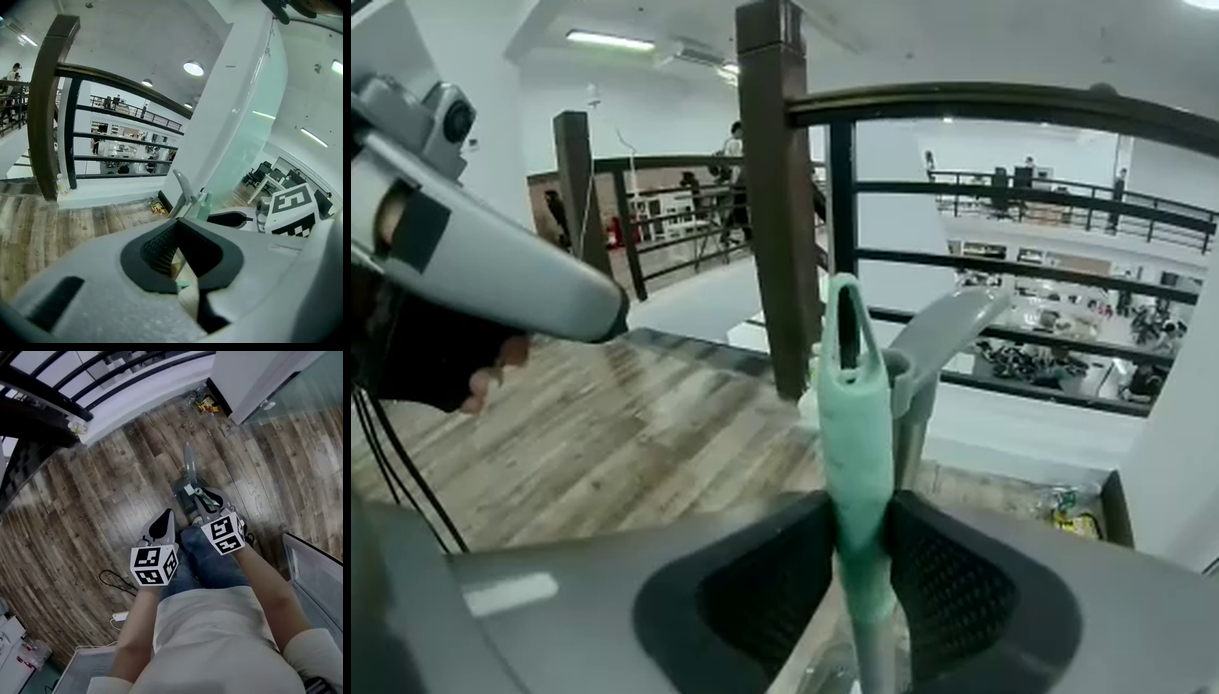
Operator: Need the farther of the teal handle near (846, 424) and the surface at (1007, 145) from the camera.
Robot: the surface at (1007, 145)
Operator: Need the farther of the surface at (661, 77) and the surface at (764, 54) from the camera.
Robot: the surface at (661, 77)
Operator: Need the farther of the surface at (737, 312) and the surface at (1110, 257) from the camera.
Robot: the surface at (1110, 257)
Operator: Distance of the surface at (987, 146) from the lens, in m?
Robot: 4.10 m
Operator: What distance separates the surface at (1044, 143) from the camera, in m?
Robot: 3.57 m
